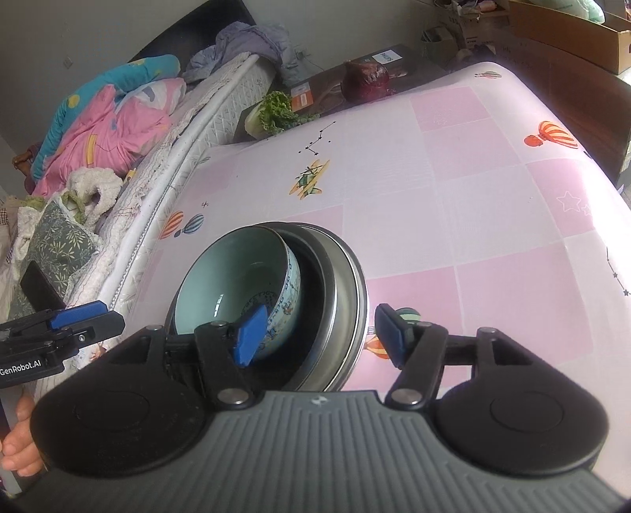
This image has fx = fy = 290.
**Question:** Which of point x=128, y=195 or point x=121, y=104 is the shorter distance from the camera?
**Answer:** point x=128, y=195

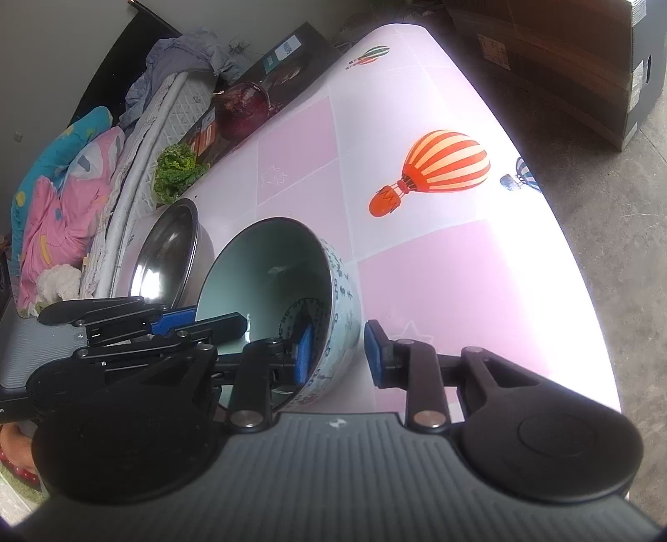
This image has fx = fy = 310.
**Question:** Which of point x=279, y=122 or point x=563, y=355 is the shorter distance from the camera?
**Answer:** point x=563, y=355

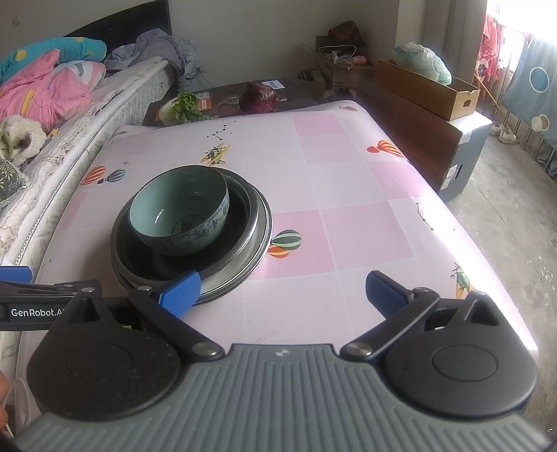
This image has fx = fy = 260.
**Question:** Which of point x=261, y=198 or point x=142, y=268 is the shorter distance from the camera?
**Answer:** point x=142, y=268

